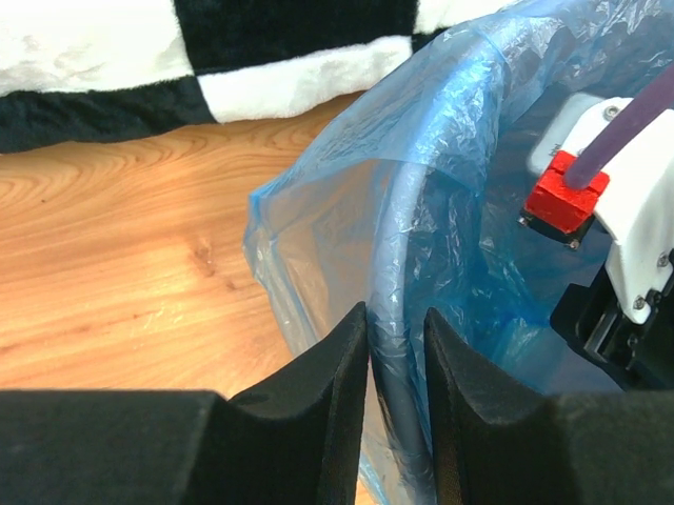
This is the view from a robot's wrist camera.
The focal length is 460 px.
**Question:** Sighting down the gripper, is the thin translucent light-blue plastic bag at pixel (383, 226) within 2 centimetres of that line? True or false?
**Answer:** false

**Question:** What's the camera depth reading for the thin translucent light-blue plastic bag at pixel (383, 226), in centimetres? A rough figure will do. Reply in plain English.
**Answer:** 12 centimetres.

